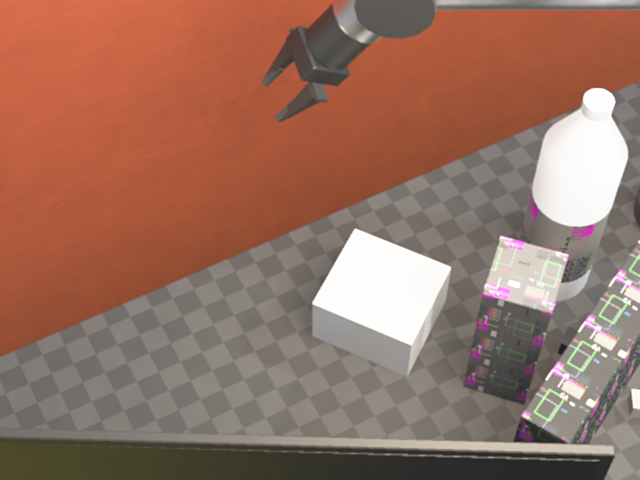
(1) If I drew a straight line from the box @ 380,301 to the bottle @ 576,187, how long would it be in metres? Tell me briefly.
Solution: Best guess: 0.25 metres.
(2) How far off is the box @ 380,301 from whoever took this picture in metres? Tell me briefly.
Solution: Roughly 1.42 metres.
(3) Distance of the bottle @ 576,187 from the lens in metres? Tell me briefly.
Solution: Depth: 1.33 metres.
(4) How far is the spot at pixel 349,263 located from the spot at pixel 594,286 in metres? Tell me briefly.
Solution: Roughly 0.30 metres.
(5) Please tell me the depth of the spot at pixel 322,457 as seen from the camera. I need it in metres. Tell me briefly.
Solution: I'd estimate 0.91 metres.
